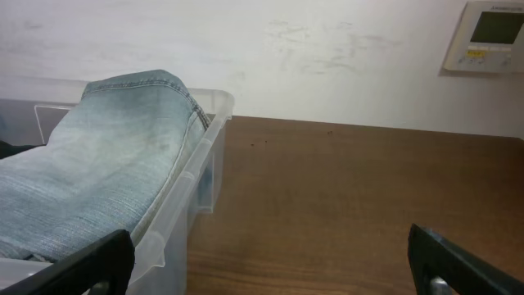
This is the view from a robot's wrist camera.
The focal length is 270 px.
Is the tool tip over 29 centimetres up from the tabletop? Nope.
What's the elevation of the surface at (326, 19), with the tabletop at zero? About 21.8 centimetres.
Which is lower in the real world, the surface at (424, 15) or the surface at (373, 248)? The surface at (373, 248).
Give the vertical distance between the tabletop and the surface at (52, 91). About 12.4 centimetres.
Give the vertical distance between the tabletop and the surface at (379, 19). About 22.5 centimetres.
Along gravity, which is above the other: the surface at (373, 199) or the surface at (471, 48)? The surface at (471, 48).
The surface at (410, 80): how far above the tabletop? About 11.2 centimetres.
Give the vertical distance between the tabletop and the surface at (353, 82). About 9.8 centimetres.
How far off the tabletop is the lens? About 25.2 centimetres.
